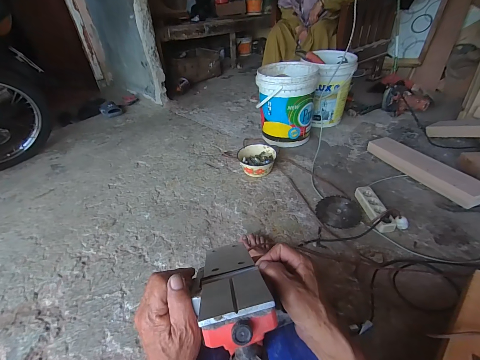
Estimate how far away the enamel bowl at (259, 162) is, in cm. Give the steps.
Endpoints: (236, 156), (276, 156)
Real size ~ 19.9 cm
Apparent size = 276 - 236 = 40 px
Focal length ~ 250 px
Distance from the camera = focal length * real size / apparent size = 250 * 19.9 / 40 = 124.4 cm
